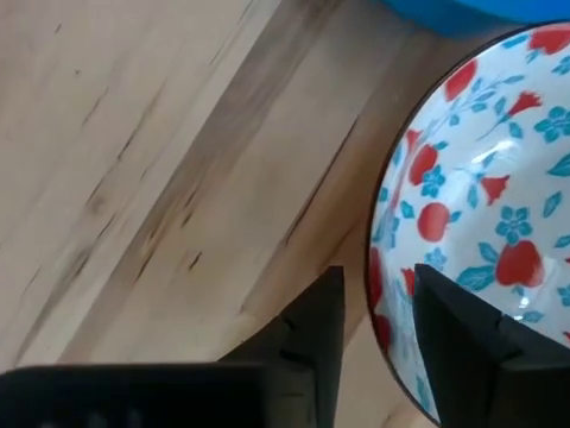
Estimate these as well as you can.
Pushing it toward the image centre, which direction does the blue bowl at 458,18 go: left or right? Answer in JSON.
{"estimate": "left"}
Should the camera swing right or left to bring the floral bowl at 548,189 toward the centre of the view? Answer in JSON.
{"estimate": "right"}
